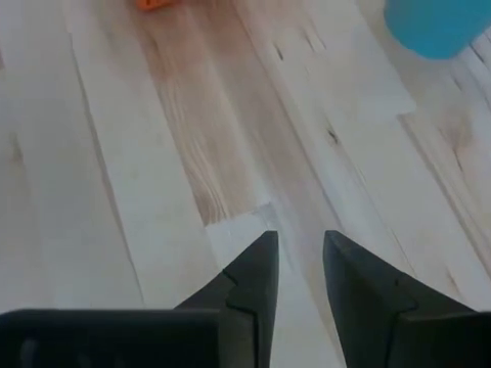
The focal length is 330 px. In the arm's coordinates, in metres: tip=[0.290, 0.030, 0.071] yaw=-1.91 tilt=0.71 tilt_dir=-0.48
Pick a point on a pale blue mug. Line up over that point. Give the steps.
Pale blue mug: at (436, 26)
Spot straight below the gripper: (271, 269)
Gap right in the image ≈ 0.115 m
Gap up in the image ≈ 0.169 m
Image right, in the arm's axes = (cos(yaw), sin(yaw)) = (cos(-1.91), sin(-1.91)) = (-0.333, -0.943)
Image up, in the arm's axes = (-sin(yaw), cos(yaw)) = (0.943, -0.333)
Move = gap right × image right + gap up × image up = 0.115 × (-0.333, -0.943) + 0.169 × (0.943, -0.333) = (0.121, -0.165) m
Goal = tip + move = (0.290, 0.030) + (0.121, -0.165) = (0.411, -0.135) m
Distance to move = √(0.121² + (-0.165)²) = 0.205 m
Lined up before moving (within 0.02 m)? 0.205 ≥ 0.02, so no
